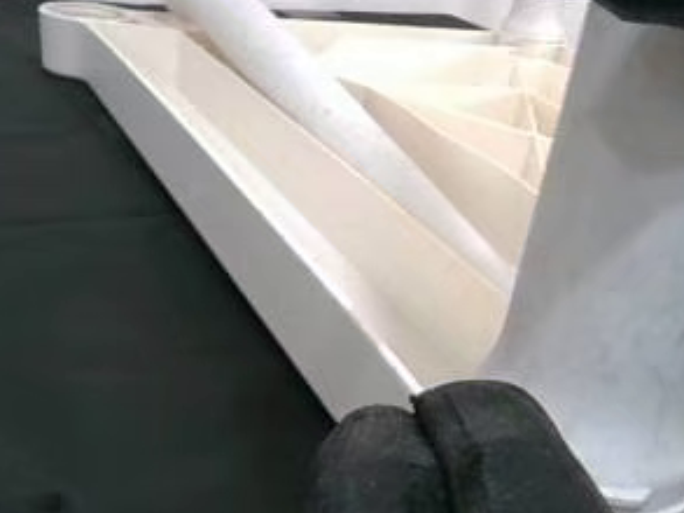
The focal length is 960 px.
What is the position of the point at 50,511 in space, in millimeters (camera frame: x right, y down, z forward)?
(-72, 63, 232)

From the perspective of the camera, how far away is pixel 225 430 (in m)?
0.27

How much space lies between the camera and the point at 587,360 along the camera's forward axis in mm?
176

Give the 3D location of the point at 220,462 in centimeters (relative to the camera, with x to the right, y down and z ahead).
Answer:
(-3.3, 5.6, 25.7)

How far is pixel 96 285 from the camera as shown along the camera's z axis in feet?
1.11

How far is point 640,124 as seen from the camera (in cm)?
16.0

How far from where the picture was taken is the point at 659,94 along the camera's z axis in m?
0.16

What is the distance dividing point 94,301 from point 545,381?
193 mm

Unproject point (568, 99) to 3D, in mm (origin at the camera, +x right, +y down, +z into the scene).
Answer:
(41, -28, 174)

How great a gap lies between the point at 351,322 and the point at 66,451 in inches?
3.35

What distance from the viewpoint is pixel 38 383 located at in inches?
11.03

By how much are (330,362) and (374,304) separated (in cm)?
4.7

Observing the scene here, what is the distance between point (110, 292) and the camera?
333 millimetres

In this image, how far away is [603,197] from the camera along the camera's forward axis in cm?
16.9

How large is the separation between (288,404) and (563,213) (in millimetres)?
132

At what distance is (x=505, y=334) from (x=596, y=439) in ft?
0.09

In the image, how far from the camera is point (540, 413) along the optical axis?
8.6cm

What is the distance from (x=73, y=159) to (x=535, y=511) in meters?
0.40
